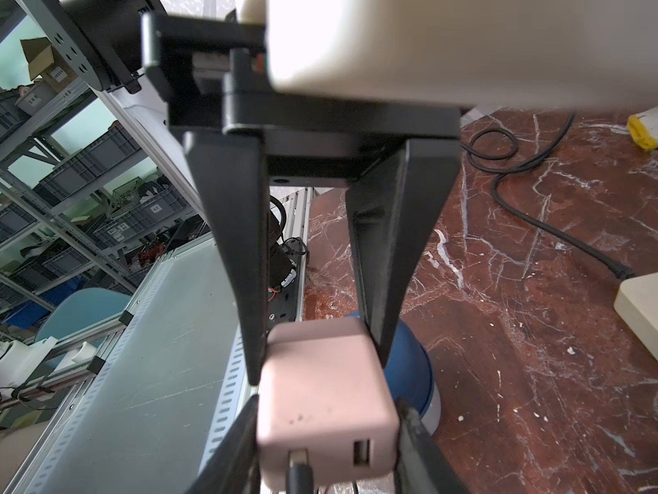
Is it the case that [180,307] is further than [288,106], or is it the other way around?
[180,307]

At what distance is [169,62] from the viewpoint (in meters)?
0.074

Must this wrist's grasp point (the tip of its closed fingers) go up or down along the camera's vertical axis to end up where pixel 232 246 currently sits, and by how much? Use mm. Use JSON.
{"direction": "up", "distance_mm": 51}

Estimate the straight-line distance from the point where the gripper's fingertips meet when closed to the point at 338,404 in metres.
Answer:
0.019

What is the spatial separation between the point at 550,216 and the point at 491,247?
79 millimetres

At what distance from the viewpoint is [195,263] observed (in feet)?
2.495

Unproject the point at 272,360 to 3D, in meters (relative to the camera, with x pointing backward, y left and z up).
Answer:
(-0.093, 0.019, -0.036)

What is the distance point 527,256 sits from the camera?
0.334 m

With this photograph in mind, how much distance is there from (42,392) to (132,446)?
0.450 metres

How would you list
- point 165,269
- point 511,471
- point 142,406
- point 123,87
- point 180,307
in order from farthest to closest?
point 165,269 > point 180,307 > point 142,406 > point 123,87 > point 511,471

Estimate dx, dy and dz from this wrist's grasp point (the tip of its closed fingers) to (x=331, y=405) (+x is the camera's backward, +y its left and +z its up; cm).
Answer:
(1.7, -0.1, 0.9)

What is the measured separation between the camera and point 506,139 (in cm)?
50.4

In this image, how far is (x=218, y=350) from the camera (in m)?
0.468

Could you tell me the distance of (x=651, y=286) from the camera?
234mm

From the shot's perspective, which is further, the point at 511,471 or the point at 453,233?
the point at 453,233

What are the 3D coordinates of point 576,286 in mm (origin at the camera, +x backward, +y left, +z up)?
(-288, -254, -38)

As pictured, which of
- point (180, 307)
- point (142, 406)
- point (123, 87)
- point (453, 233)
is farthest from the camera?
point (180, 307)

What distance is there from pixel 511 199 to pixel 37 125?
2.817m

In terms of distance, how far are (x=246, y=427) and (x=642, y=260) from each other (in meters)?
0.387

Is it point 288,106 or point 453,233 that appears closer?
point 288,106

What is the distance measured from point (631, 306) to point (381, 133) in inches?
11.53

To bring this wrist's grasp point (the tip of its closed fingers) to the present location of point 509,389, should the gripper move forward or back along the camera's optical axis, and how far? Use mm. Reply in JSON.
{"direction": "forward", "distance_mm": 160}

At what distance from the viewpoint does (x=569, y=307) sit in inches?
10.91

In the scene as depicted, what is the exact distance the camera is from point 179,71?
7.8cm

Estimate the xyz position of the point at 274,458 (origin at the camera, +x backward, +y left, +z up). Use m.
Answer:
(-0.074, 0.015, -0.053)

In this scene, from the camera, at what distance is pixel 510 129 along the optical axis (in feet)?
1.706

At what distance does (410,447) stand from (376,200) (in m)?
0.073
